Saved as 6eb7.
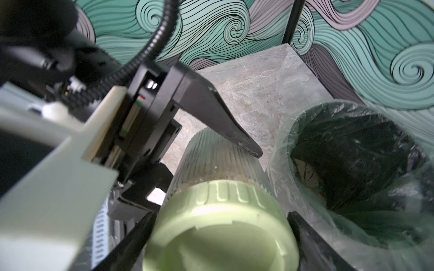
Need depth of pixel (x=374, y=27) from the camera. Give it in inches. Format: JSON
{"estimate_in": 16.5}
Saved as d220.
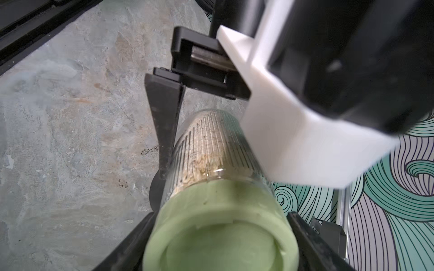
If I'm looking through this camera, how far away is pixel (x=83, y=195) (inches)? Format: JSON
{"estimate_in": 13.0}
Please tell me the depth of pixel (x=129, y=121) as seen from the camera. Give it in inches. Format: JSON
{"estimate_in": 15.4}
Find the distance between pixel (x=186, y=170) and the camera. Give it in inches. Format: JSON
{"estimate_in": 3.7}
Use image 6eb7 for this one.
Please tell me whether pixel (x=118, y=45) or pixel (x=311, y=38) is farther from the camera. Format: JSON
{"estimate": "pixel (x=311, y=38)"}
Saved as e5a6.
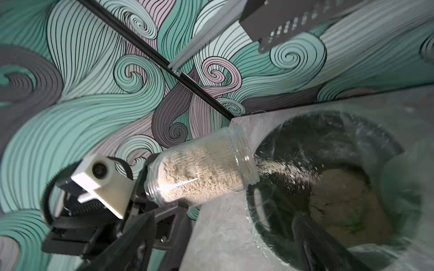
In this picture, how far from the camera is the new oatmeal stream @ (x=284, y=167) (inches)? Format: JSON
{"estimate_in": 12.8}
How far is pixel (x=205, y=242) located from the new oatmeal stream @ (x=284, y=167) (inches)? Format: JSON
{"estimate_in": 17.0}
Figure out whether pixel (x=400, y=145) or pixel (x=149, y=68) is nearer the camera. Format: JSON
{"estimate": "pixel (x=400, y=145)"}
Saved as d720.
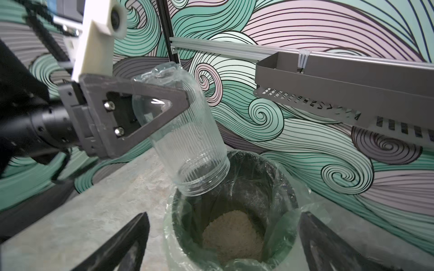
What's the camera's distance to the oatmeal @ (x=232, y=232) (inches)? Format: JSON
{"estimate_in": 16.5}
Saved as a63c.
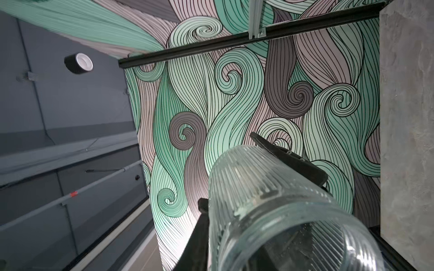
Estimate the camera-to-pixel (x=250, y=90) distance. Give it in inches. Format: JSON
{"estimate_in": 24.3}
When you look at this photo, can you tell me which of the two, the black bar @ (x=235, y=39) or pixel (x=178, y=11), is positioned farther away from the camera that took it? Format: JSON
{"estimate": "black bar @ (x=235, y=39)"}
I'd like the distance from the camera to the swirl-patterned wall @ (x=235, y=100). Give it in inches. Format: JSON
{"estimate_in": 25.0}
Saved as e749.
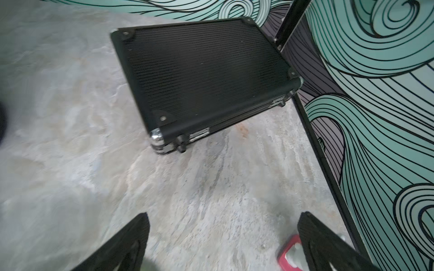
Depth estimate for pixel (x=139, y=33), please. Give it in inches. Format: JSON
{"estimate_in": 9.9}
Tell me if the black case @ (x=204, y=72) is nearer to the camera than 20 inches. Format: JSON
{"estimate": true}
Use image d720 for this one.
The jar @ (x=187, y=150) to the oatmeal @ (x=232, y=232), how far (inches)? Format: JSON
{"estimate_in": 13.9}
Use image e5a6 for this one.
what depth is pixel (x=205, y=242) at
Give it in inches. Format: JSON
{"estimate_in": 22.1}
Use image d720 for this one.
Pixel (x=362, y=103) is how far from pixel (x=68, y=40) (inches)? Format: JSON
{"estimate_in": 14.4}
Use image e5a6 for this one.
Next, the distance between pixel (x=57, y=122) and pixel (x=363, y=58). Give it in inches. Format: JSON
{"estimate_in": 34.4}
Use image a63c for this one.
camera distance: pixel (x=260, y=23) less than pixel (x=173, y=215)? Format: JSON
{"estimate": true}
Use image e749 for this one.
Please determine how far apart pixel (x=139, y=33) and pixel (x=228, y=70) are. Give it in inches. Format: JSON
{"estimate_in": 6.3}
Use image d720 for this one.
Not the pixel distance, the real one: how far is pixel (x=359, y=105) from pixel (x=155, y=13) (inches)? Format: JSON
{"estimate_in": 28.4}
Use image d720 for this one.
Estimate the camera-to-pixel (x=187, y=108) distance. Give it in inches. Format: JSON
{"estimate_in": 5.6}
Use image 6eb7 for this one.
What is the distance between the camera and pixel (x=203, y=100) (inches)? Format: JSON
{"estimate_in": 3.8}
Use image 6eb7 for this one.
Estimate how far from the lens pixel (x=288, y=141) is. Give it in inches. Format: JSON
{"estimate_in": 9.1}
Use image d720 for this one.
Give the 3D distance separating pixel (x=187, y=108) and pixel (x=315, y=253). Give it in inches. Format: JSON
{"estimate_in": 5.2}
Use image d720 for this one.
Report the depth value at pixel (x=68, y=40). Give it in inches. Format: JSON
{"estimate_in": 5.8}
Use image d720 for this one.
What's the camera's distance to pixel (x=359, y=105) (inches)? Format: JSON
{"estimate_in": 8.9}
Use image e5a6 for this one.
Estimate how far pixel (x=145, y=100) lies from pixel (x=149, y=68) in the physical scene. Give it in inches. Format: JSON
{"estimate_in": 5.2}
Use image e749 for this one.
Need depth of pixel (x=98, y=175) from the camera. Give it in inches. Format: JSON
{"estimate_in": 8.2}
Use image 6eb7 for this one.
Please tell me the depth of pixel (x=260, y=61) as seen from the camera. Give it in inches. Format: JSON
{"estimate_in": 26.4}
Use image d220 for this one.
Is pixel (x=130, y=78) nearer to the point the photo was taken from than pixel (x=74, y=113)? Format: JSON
{"estimate": false}
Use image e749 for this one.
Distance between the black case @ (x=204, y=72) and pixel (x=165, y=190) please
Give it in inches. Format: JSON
{"estimate_in": 7.2}
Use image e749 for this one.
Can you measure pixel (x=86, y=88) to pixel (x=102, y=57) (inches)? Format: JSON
{"estimate_in": 2.8}
